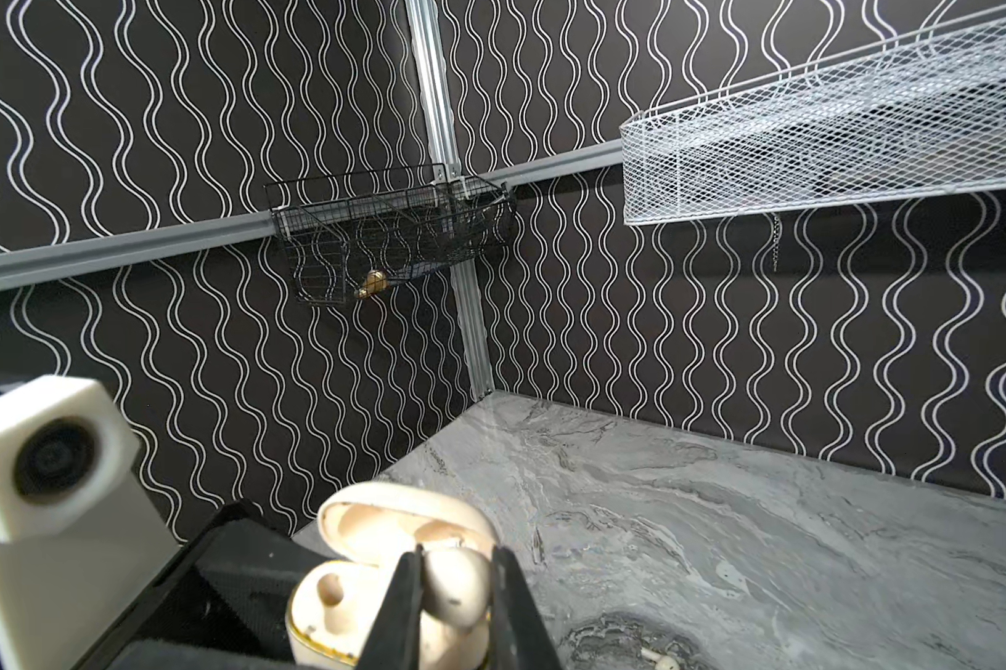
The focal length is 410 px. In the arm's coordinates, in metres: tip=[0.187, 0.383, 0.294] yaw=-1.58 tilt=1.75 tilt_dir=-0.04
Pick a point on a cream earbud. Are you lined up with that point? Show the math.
Cream earbud: pixel (458, 592)
Spot straight below the gripper: (450, 574)
Error right in the picture ~ 0.003 m
Error up in the picture ~ -0.008 m
Picture right, in the arm's axes = (cos(yaw), sin(yaw)) = (cos(-1.58), sin(-1.58)) = (-0.009, -1.000)
Picture up, in the arm's axes = (-sin(yaw), cos(yaw)) = (1.000, -0.009)
Move = error right * picture right + error up * picture up = 0.003 * (-0.009, -1.000) + (-0.008) * (1.000, -0.009) = (-0.008, -0.003) m
Goal = tip + move = (0.187, 0.383) + (-0.008, -0.003) = (0.179, 0.380) m
Length of the move = sqrt((-0.008)**2 + (-0.003)**2) = 0.009 m
Lined up (within 0.02 m)? 0.009 < 0.02, so yes
